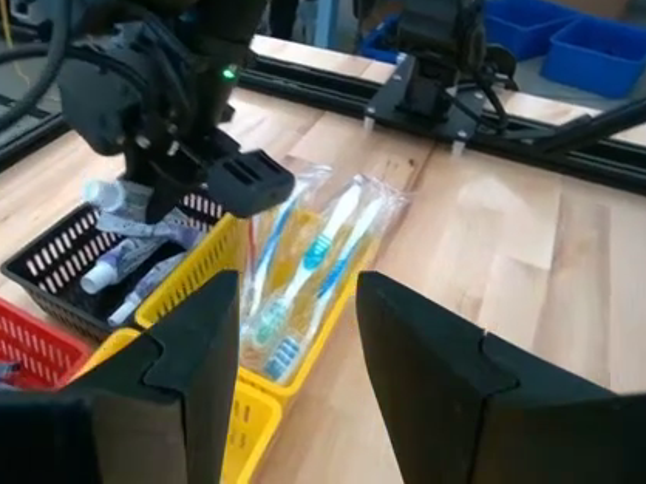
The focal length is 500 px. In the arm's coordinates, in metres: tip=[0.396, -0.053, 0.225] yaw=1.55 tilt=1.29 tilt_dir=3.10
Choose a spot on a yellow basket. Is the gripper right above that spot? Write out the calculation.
Yellow basket: at (257, 413)
Where the gripper would land: below the image
Offset right in the image ~ 0.003 m
Offset up in the image ~ 0.082 m
Image right, in the arm's axes = (cos(yaw), sin(yaw)) = (cos(1.55), sin(1.55)) = (0.021, 1.000)
Image up, in the arm's axes = (-sin(yaw), cos(yaw)) = (-1.000, 0.021)
Move = offset right * image right + offset up * image up = 0.003 * (0.021, 1.000) + 0.082 * (-1.000, 0.021) = (-0.082, 0.005) m
Goal = tip + move = (0.396, -0.053) + (-0.082, 0.005) = (0.314, -0.048) m
Distance to move = sqrt((-0.082)**2 + 0.005**2) = 0.082 m
Lined up (within 0.02 m)? 0.082 >= 0.02, so no
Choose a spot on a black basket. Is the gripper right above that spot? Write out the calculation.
Black basket: at (47, 268)
Where the gripper would land: below the image
Offset right in the image ~ -0.157 m
Offset up in the image ~ 0.207 m
Image right, in the arm's axes = (cos(yaw), sin(yaw)) = (cos(1.55), sin(1.55)) = (0.021, 1.000)
Image up, in the arm's axes = (-sin(yaw), cos(yaw)) = (-1.000, 0.021)
Move = offset right * image right + offset up * image up = -0.157 * (0.021, 1.000) + 0.207 * (-1.000, 0.021) = (-0.210, -0.153) m
Goal = tip + move = (0.396, -0.053) + (-0.210, -0.153) = (0.186, -0.206) m
Distance to move = sqrt((-0.210)**2 + (-0.153)**2) = 0.260 m
Lined up (within 0.02 m)? 0.260 >= 0.02, so no
